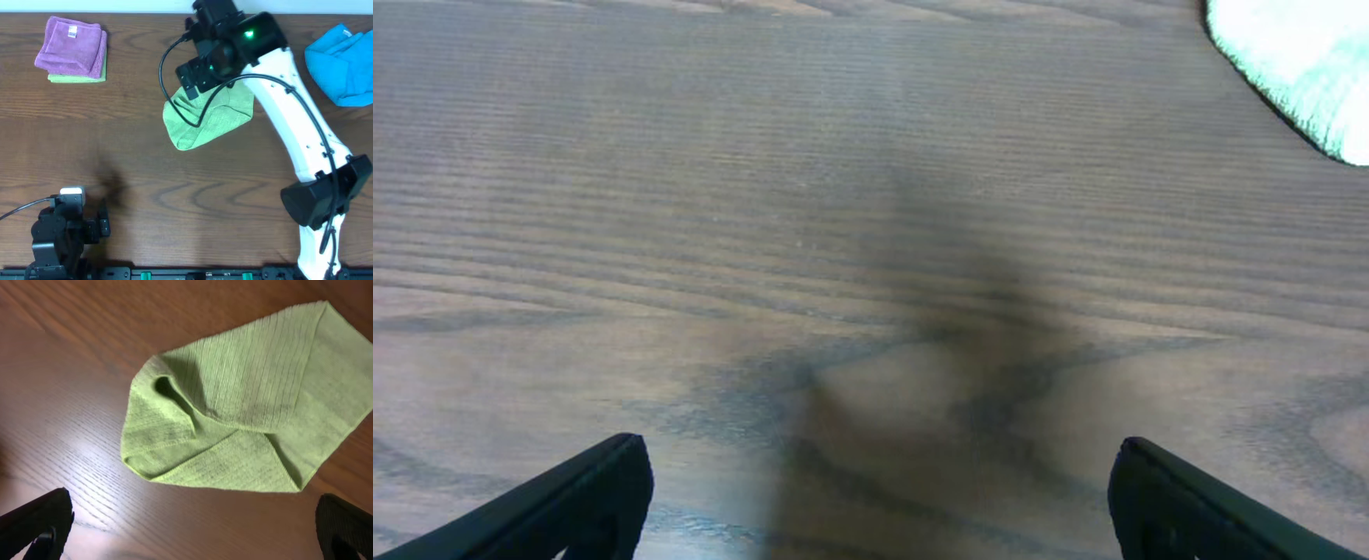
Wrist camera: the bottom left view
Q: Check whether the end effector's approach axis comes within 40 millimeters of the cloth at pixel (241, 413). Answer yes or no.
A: no
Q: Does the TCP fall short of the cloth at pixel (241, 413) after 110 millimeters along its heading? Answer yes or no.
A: yes
